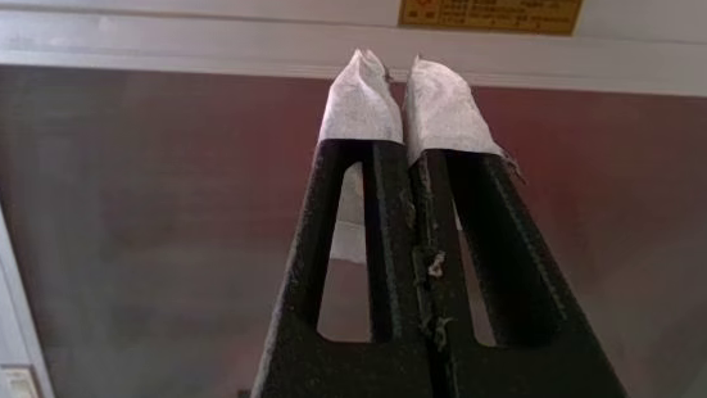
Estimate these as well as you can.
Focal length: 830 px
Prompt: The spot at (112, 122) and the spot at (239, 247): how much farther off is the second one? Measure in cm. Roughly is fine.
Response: 7

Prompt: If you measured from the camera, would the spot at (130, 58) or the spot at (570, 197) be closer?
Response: spot at (130, 58)

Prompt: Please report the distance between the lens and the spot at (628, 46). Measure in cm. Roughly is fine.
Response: 41

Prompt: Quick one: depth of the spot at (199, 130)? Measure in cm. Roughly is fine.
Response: 44

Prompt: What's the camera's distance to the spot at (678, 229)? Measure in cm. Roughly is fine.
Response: 51

